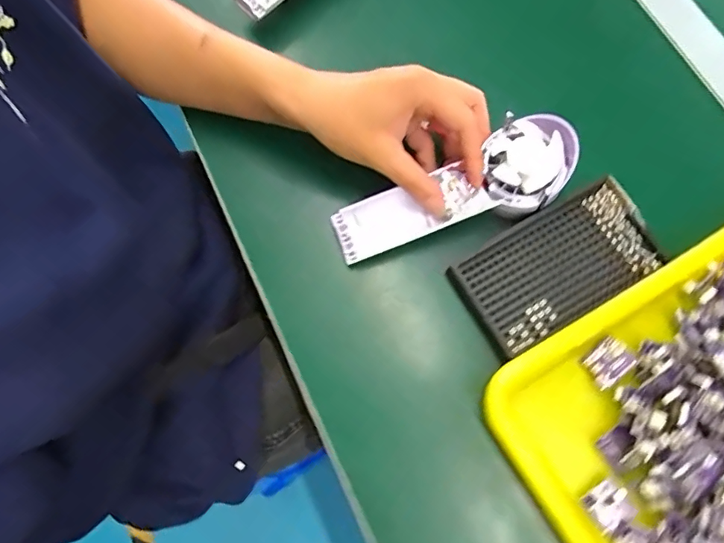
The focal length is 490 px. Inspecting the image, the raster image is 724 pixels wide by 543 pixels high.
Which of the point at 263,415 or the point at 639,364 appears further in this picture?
the point at 263,415

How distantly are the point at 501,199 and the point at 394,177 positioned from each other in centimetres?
7.8

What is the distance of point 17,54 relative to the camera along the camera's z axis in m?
0.291

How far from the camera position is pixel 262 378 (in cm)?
42.9

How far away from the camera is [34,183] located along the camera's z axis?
0.898 feet

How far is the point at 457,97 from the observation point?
336 mm

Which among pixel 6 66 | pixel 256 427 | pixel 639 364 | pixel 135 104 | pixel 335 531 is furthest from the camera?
pixel 335 531

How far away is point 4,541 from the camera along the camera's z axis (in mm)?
320

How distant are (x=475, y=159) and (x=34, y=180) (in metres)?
0.276

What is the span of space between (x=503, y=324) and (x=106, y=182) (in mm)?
293

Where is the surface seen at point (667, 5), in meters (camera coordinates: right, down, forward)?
(0.280, -0.243, 0.445)

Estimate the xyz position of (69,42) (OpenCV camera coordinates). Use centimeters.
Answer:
(-18.9, -14.8, 31.4)

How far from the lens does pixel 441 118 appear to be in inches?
13.16

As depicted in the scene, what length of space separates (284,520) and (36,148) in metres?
0.869

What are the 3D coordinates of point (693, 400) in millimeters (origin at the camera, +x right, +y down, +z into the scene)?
(213, 83, 313)

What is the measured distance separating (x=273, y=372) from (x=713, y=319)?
0.341 m

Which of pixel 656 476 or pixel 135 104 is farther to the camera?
pixel 135 104

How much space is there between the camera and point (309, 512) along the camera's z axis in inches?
37.73

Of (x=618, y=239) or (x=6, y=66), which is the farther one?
(x=618, y=239)

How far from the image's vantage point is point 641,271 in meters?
0.346

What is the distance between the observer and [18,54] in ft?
0.956

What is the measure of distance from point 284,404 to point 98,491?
154mm

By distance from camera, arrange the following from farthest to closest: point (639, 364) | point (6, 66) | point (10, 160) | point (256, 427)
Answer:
point (256, 427), point (639, 364), point (6, 66), point (10, 160)
